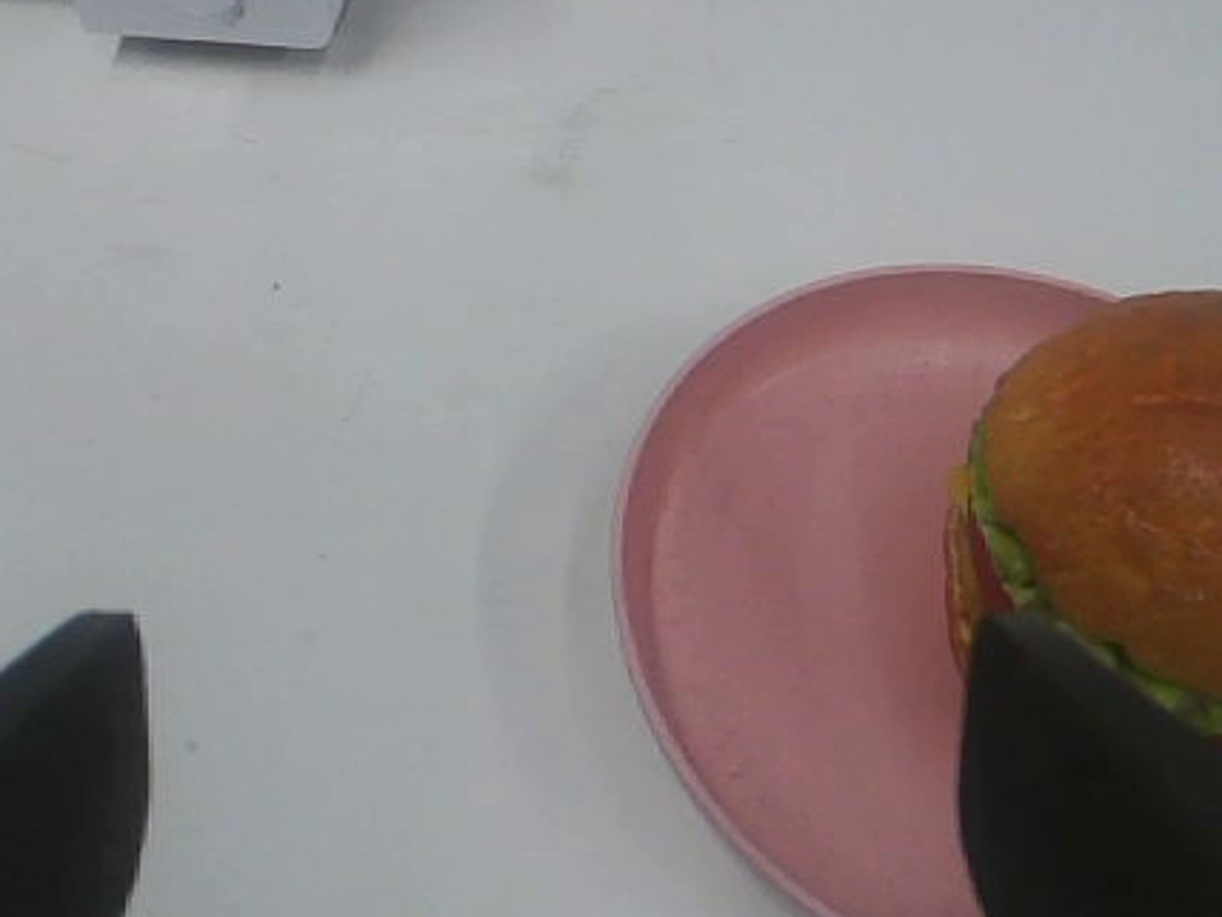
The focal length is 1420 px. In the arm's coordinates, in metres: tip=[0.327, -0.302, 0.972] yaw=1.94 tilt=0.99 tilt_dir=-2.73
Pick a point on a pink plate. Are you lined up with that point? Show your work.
Pink plate: pixel (789, 598)
Going straight down, the gripper lands: below the image
Error right in the image: about 0.054 m
Error up in the image: about 0.124 m
Image right, in the arm's axes = (cos(yaw), sin(yaw)) = (cos(1.94), sin(1.94)) = (-0.361, 0.933)
Image up, in the arm's axes = (-sin(yaw), cos(yaw)) = (-0.933, -0.361)
Move = error right * image right + error up * image up = 0.054 * (-0.361, 0.933) + 0.124 * (-0.933, -0.361) = (-0.135, 0.006) m
Target = tip + move = (0.327, -0.302) + (-0.135, 0.006) = (0.192, -0.296) m
Length of the move = sqrt((-0.135)^2 + 0.006^2) = 0.135 m
Lined up (within 0.02 m)? 0.135 >= 0.02, so no
